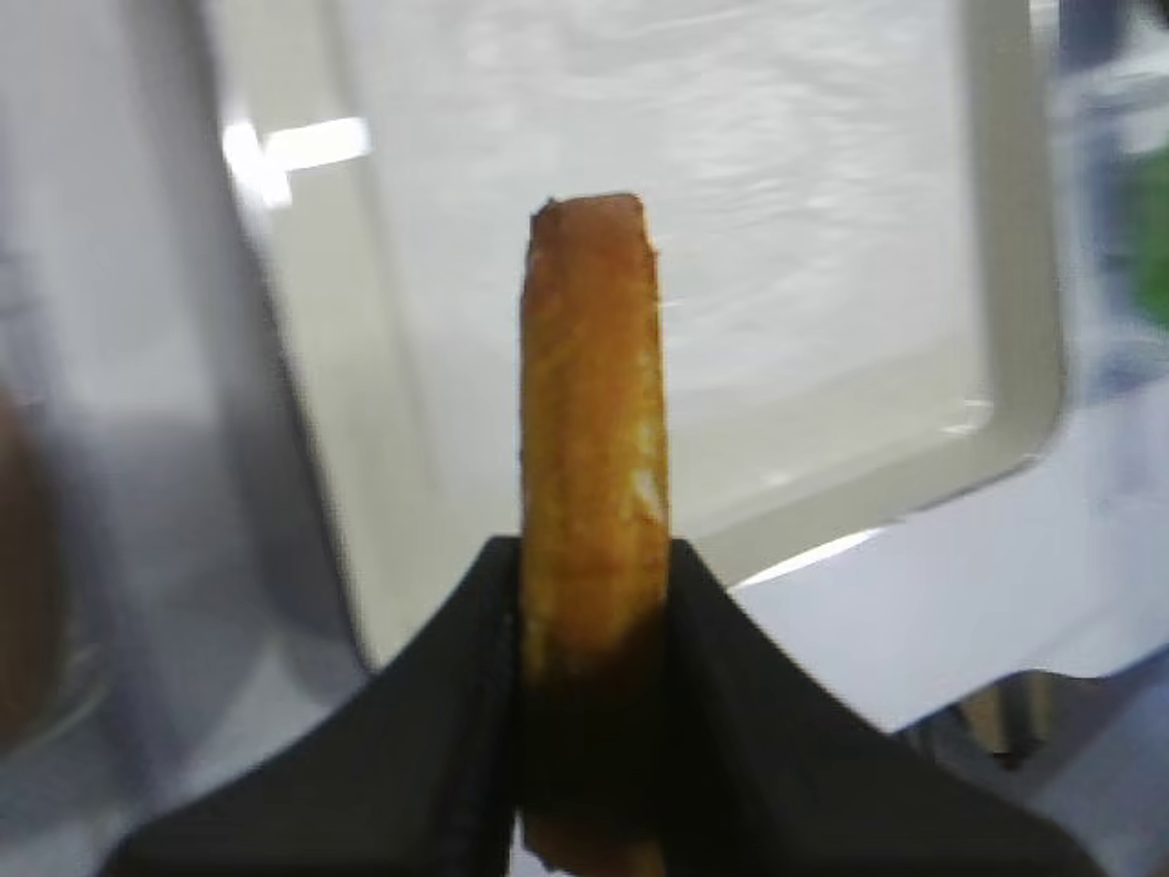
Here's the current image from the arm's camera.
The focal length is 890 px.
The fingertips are 15.9 cm off the table.
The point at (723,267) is 0.0 cm above the table.
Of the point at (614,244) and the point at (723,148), the point at (614,244) is higher.
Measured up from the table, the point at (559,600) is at 18.0 cm.
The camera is 26.8 cm above the table.
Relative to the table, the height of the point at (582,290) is 17.2 cm.
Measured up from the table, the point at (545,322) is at 17.1 cm.
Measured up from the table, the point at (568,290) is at 17.1 cm.
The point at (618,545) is 18.1 cm above the table.
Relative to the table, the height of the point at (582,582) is 18.1 cm.
